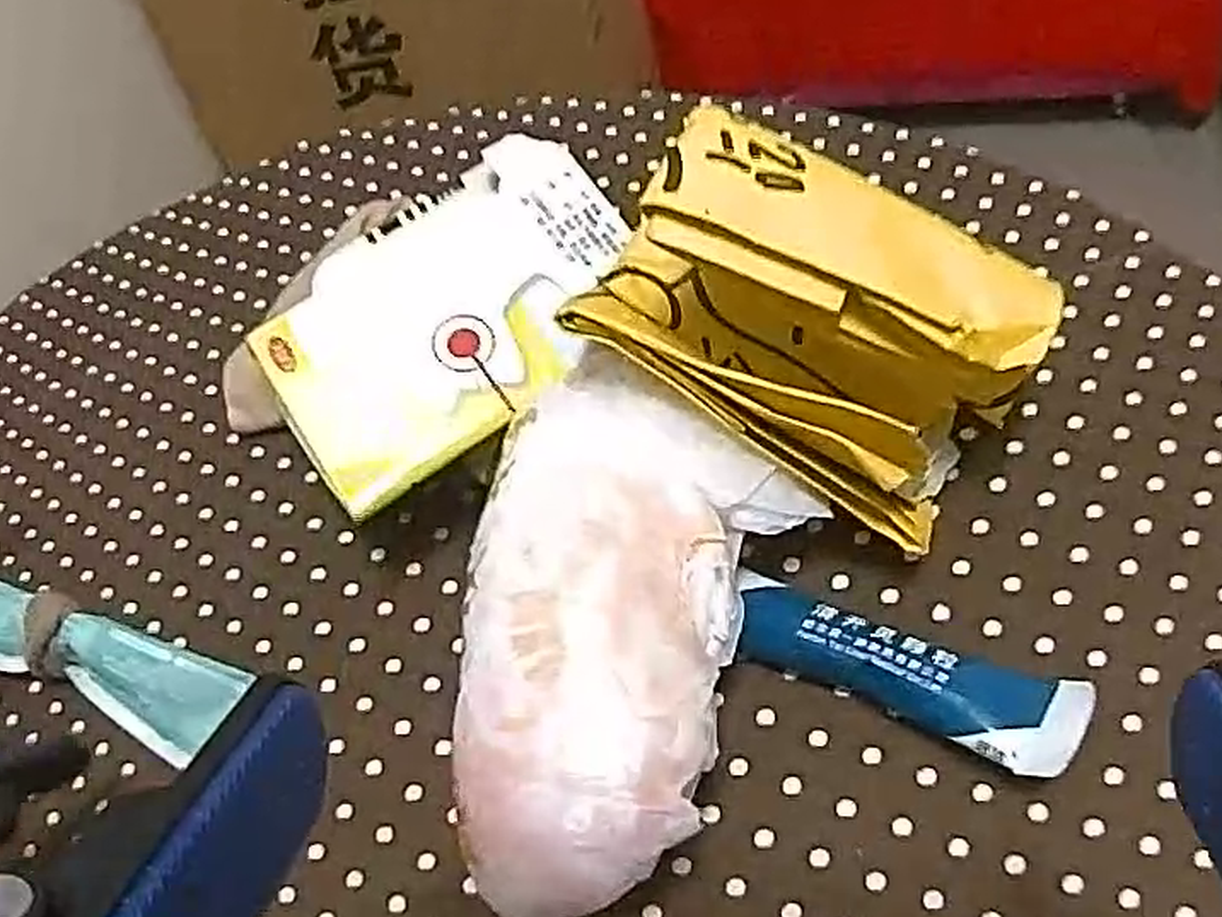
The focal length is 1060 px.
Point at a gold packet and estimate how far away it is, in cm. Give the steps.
Position in the image: (832, 350)
Opposite edges: (737, 437), (891, 191)
Apparent size = sqrt((891 - 737)**2 + (437 - 191)**2) = 290 px
Actual size ~ 5.9 cm
Distance = focal length * actual size / apparent size = 1060 * 5.9 / 290 = 21.6 cm
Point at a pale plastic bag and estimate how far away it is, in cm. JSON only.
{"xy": [591, 675], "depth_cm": 16.5}
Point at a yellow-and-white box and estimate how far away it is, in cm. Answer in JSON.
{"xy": [420, 369], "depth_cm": 22.9}
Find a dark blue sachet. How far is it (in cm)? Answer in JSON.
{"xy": [896, 670], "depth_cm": 19.6}
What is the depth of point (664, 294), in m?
0.212
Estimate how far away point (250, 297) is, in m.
0.319
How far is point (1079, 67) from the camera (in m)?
1.331
